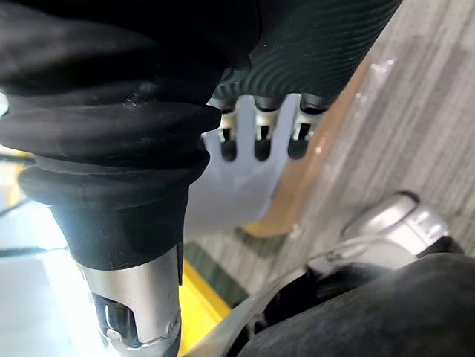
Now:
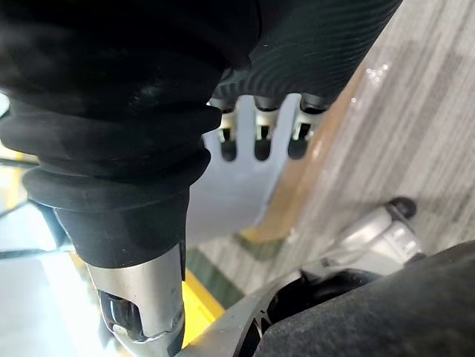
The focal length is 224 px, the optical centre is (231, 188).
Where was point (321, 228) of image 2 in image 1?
[324, 223]
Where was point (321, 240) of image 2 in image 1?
[325, 235]
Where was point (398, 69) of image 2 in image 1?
[404, 64]
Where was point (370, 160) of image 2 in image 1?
[374, 154]
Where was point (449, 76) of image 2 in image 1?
[454, 71]
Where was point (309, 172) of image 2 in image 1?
[312, 168]
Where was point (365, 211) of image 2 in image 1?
[369, 206]
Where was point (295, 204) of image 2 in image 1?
[298, 199]
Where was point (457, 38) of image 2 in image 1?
[462, 33]
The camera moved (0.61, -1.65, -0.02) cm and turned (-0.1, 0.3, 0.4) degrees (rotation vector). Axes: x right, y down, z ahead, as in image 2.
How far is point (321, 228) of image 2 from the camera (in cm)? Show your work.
Same point in image 1: (324, 223)
Lens distortion: small
Corrected for the turn = (324, 223) rotated by (0.1, -0.3, -0.4) degrees = (323, 222)
Parallax in y = 222 - 228 = -6 px, too small to triangulate
Depth ≈ 61.9 cm
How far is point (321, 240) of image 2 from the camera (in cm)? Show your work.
Same point in image 1: (325, 235)
Lens distortion: small
Corrected for the turn = (325, 235) rotated by (0.1, -0.3, -0.4) degrees = (324, 234)
Parallax in y = 234 - 240 = -6 px, too small to triangulate
Depth ≈ 61.7 cm
